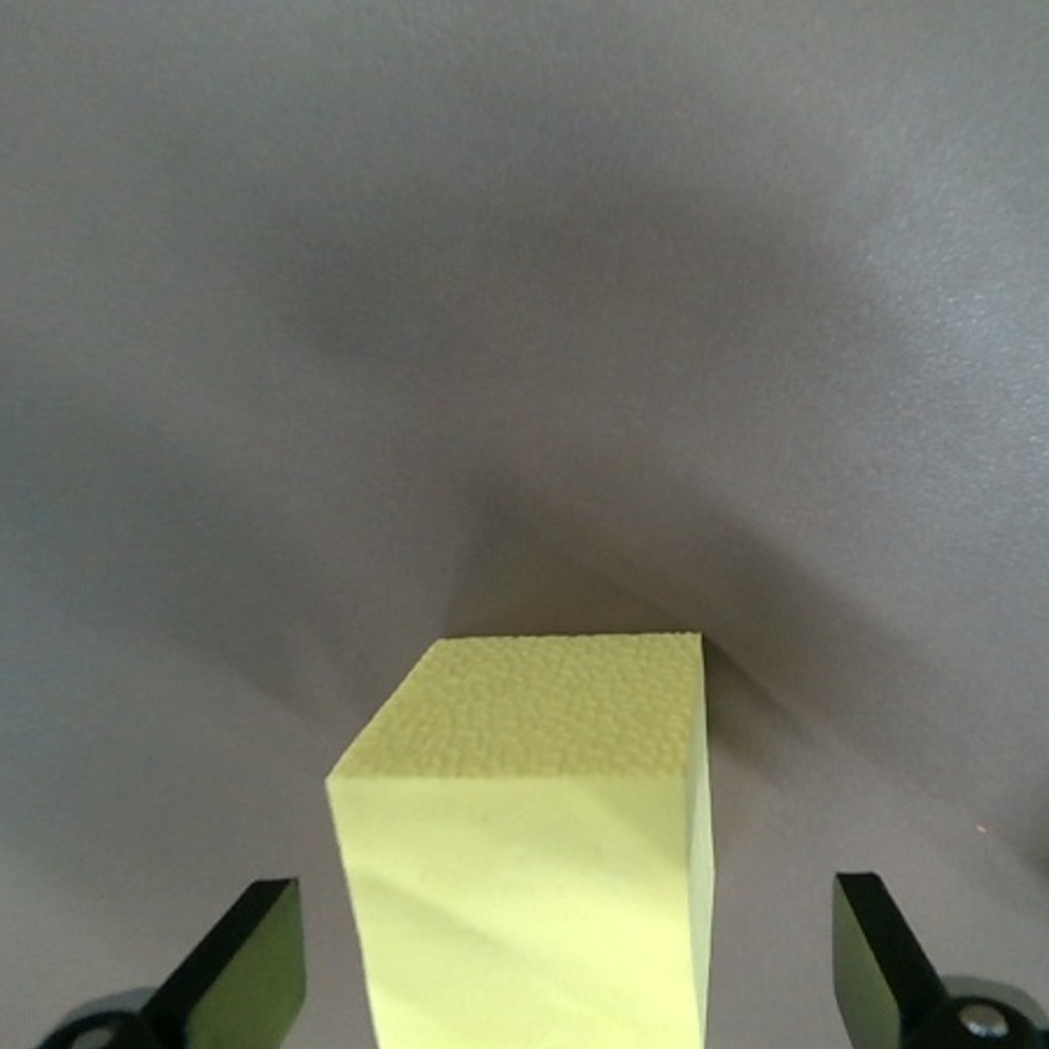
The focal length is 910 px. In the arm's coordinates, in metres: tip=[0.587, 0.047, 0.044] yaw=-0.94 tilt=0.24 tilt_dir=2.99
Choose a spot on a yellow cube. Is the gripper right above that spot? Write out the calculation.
Yellow cube: at (532, 817)
Where the gripper would land: (568, 891)
Offset right in the picture: about -0.003 m
Offset up in the picture: about 0.022 m
Picture right, in the arm's axes = (cos(yaw), sin(yaw)) = (cos(-0.94), sin(-0.94)) = (0.590, -0.808)
Picture up, in the arm's axes = (-sin(yaw), cos(yaw)) = (0.808, 0.590)
Move = offset right * picture right + offset up * picture up = -0.003 * (0.590, -0.808) + 0.022 * (0.808, 0.590) = (0.016, 0.015) m
Target = tip + move = (0.587, 0.047) + (0.016, 0.015) = (0.603, 0.062) m
Length of the move = sqrt(0.016^2 + 0.015^2) = 0.022 m
Lined up (within 0.02 m)? 0.022 >= 0.02, so no
